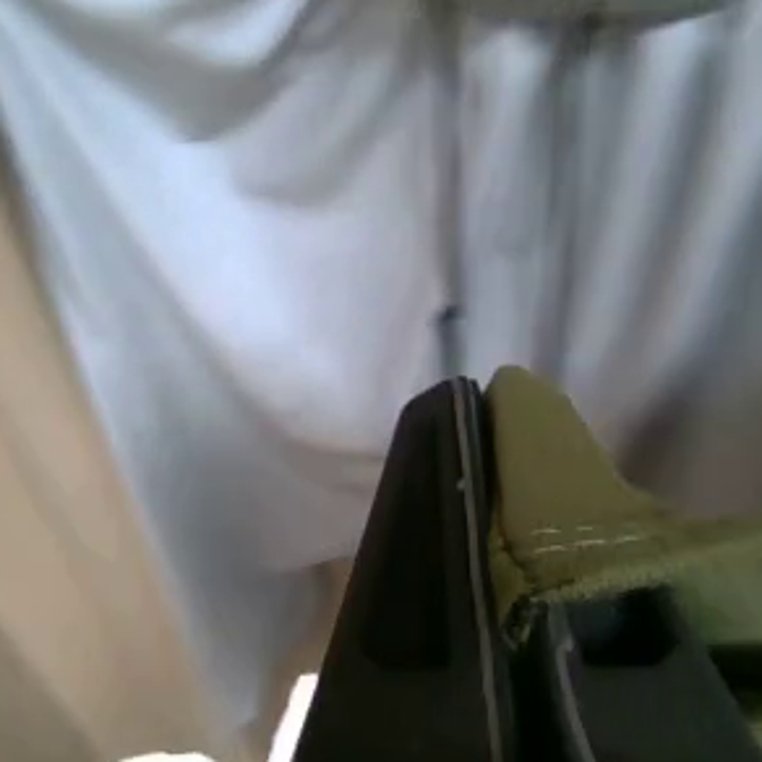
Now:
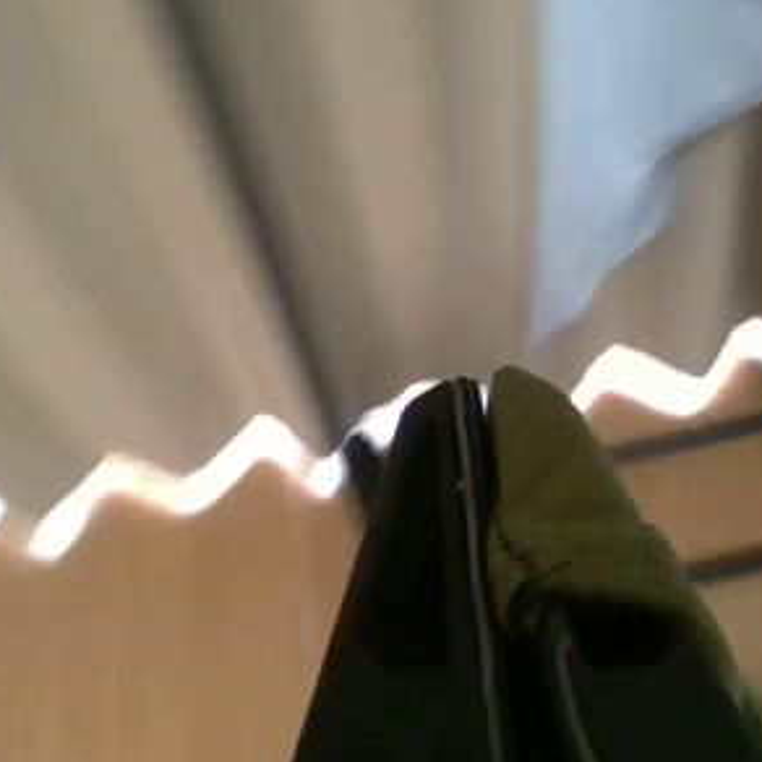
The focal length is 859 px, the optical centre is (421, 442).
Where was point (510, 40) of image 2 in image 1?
[108, 533]
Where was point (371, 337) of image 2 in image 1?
[56, 743]
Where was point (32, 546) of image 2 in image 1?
out of view
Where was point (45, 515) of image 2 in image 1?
out of view
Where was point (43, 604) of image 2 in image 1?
out of view
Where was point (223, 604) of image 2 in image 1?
out of view
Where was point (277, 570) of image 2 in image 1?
out of view
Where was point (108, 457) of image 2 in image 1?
out of view
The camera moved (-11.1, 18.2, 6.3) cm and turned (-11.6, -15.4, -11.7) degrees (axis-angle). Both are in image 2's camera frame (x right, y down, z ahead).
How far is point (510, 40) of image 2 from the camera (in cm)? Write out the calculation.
Match in image 1: (108, 533)
Lens distortion: small
With the camera's turn undone = (108, 533) rotated by (11.6, 15.4, 11.7) degrees = (356, 319)
Disparity in y = 319 - 40 = 279 px
Pixels from centre = 319 - 442 = -123 px
Depth = (focal length * move down - pixels from centre * move ahead) / disparity = (859 * 18.2 - (-123) * 6.3) / 279 = (15633.8 - (-774.9)) / 279 = 16408.7 / 279 = 58.8 cm
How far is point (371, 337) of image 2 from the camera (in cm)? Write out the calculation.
Match in image 1: (56, 743)
Lens distortion: small
With the camera's turn undone = (56, 743) rotated by (11.6, 15.4, 11.7) degrees = (284, 495)
Disparity in y = 495 - 337 = 158 px
Pixels from centre = 495 - 442 = 53 px
Depth = (focal length * move down - pixels from centre * move ahead) / disparity = (859 * 18.2 - 53 * 6.3) / 158 = (15633.8 - 333.9) / 158 = 15299.9 / 158 = 96.8 cm
